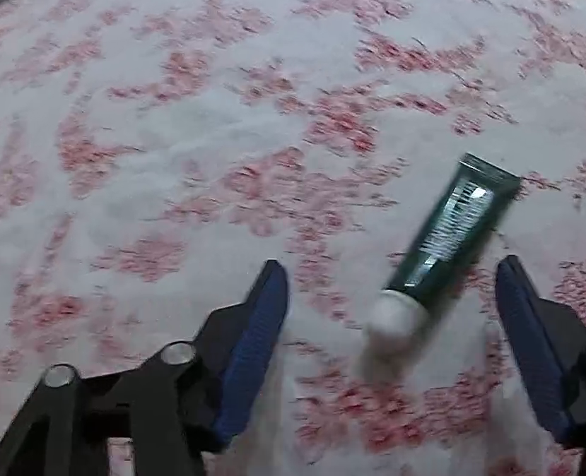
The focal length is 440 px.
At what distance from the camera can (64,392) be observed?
7.3 cm

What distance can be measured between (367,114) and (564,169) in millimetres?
84

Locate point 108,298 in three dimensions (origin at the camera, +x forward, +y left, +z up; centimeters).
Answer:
(15.0, 6.9, -2.4)

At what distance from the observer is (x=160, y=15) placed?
0.242 m

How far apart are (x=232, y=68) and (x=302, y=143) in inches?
2.50

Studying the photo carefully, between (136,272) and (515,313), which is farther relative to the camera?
(136,272)

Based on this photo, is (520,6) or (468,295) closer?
(468,295)

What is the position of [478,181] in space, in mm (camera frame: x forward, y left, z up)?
(143, -65, 19)

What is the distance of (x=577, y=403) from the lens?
0.061m

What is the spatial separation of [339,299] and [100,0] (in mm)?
285

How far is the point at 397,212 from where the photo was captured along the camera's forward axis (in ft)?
0.489

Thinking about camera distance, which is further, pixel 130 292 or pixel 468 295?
pixel 130 292

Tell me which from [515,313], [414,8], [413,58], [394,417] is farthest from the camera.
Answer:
[414,8]

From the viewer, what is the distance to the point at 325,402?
12.3 centimetres

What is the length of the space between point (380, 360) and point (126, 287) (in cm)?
9.1

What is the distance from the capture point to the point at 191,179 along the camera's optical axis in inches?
6.73

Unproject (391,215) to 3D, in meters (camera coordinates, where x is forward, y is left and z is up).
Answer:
(0.149, -0.034, 0.008)

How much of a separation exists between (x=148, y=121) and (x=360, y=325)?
134mm

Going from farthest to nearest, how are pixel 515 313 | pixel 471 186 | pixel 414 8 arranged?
pixel 414 8
pixel 471 186
pixel 515 313

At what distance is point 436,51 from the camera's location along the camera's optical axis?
0.188 metres

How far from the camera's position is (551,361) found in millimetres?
70

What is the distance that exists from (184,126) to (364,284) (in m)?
0.106

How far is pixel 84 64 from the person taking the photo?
0.228m
